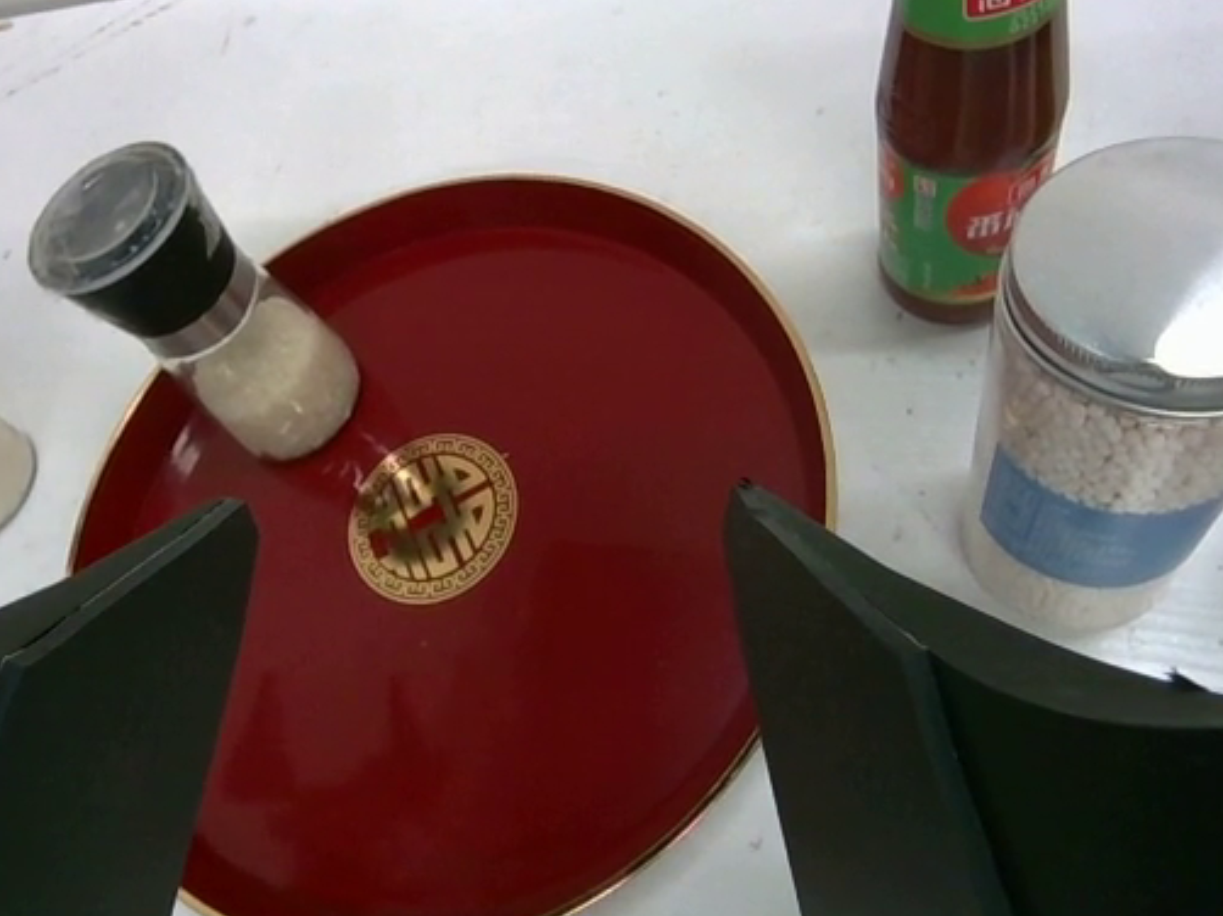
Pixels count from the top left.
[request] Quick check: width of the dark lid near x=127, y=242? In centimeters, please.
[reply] Best guess: 5.6 centimeters.
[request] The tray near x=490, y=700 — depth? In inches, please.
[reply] About 12.9 inches.
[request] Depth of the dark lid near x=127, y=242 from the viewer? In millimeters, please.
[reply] I'd say 304 millimeters.
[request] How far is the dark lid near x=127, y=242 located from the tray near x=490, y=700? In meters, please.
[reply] Somewhere around 0.193 meters.
